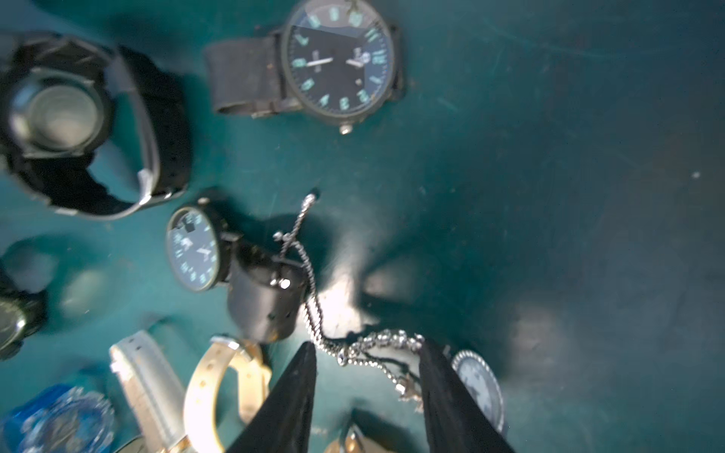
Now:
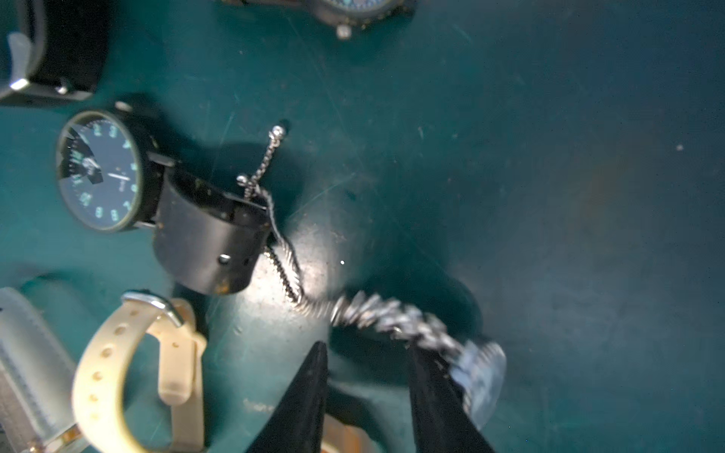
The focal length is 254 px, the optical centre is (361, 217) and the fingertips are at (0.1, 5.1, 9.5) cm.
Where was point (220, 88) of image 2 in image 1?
[265, 176]
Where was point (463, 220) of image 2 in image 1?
[471, 262]
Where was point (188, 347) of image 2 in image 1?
[258, 376]
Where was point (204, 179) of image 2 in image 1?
[259, 245]
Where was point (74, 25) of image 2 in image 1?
[173, 152]
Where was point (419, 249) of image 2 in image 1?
[435, 291]
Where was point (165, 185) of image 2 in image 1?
[232, 257]
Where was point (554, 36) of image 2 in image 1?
[534, 92]
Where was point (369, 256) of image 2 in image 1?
[391, 299]
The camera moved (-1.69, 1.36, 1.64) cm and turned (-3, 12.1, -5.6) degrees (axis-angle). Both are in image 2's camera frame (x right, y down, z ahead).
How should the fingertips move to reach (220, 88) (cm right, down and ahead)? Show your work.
In image 1: (265, 176)
Lens distortion: small, but non-square pixels can throw off triangulation
Depth: about 9.2 cm
Right of the camera: about -5.1 cm
Down from the camera: about -4.4 cm
From the fingertips = (right, down, depth) - fingertips = (-5.1, -4.4, 9.2) - (0.1, 5.1, 9.5) = (-5.2, -9.5, -0.3) cm
Between the fingers? no
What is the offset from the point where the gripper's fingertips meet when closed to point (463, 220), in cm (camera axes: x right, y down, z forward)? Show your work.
In image 1: (471, 262)
Lens distortion: small
Without the rotation = (471, 262) rotated by (3, -12.1, 5.6) degrees = (407, 253)
Shift in x = 407 - 463 = -56 px
Pixels from centre = 407 - 361 = 46 px
Depth = (focal length * move right - pixels from centre * move ahead) / shift = (254 * (-1.69) - 46 * 1.64) / (-56) = (-429.26 - 75.44) / (-56) = -504.7 / (-56) = 9.0 cm
Right of the camera = (x - centre x) * depth / focal length = (463 - 361) * 9.0 / 254 = 3.6 cm
Down from the camera = (y - centre y) * depth / focal length = (220 - 217) * 9.0 / 254 = 0.1 cm
From the fingertips = (right, down, depth) - fingertips = (3.6, 0.1, 9.0) - (0.1, 5.1, 9.5) = (3.5, -5.0, -0.5) cm
Between the fingers? no
